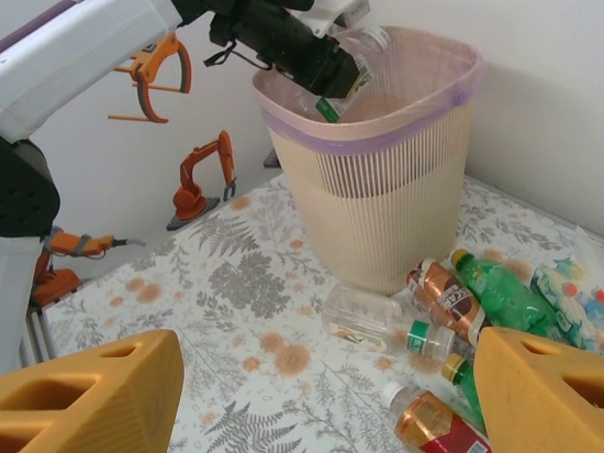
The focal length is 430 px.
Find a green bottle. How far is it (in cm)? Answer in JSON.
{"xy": [512, 306], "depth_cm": 52.1}
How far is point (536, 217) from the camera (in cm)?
69.8
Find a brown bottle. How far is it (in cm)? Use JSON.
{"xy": [453, 308], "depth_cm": 53.1}
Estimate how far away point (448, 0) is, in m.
0.709
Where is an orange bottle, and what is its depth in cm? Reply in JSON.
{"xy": [428, 427], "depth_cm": 42.4}
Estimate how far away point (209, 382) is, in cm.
56.3
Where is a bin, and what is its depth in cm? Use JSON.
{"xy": [375, 183], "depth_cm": 47.1}
